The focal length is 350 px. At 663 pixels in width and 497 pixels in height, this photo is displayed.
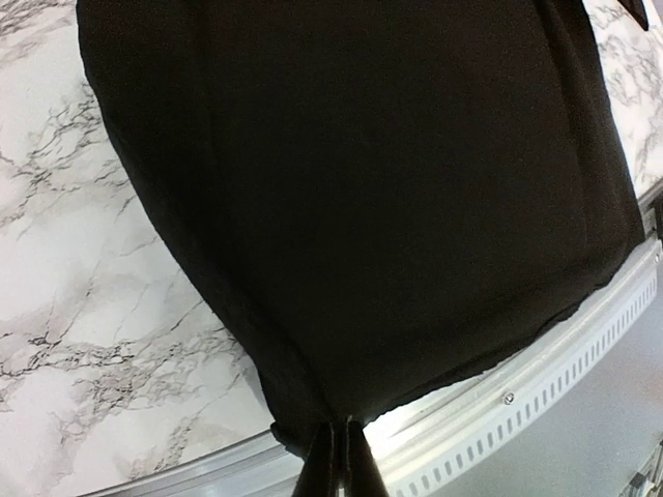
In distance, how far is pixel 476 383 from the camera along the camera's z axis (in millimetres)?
227

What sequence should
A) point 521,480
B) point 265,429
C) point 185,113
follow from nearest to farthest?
1. point 185,113
2. point 265,429
3. point 521,480

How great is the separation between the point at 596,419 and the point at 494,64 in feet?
1.24

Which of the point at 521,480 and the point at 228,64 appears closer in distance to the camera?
the point at 228,64

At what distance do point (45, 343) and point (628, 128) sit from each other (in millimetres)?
522

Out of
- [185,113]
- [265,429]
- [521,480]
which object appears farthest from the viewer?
[521,480]

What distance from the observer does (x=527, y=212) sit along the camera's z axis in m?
0.21

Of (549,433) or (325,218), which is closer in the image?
(325,218)

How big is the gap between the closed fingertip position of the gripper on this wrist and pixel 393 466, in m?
0.16

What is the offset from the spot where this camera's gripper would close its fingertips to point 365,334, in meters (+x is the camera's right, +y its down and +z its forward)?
(0.014, -0.009, 0.097)

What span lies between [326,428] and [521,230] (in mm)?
193

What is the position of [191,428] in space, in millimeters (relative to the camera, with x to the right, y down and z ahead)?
(-86, 101, 175)

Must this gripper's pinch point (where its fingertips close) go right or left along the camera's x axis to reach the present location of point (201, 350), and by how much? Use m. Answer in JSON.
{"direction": "left", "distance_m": 0.074}

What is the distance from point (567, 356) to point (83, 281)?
0.36 meters

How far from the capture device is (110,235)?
0.16 metres

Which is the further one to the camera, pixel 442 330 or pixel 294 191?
pixel 442 330

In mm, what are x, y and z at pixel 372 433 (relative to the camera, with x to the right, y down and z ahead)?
(22, 116, 207)

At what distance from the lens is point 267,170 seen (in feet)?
0.55

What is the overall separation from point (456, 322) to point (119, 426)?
216mm

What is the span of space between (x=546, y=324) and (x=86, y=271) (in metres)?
0.31

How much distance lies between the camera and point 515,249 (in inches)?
8.46

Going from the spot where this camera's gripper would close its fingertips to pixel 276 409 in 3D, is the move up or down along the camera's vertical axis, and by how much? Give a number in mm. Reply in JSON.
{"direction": "down", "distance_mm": 33}

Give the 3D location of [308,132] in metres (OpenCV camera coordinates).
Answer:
(-0.015, -0.063, 0.170)

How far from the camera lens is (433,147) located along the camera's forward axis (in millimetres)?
190

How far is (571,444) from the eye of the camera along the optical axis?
27.9 cm

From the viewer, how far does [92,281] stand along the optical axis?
0.506ft

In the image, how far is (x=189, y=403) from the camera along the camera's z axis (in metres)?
0.17
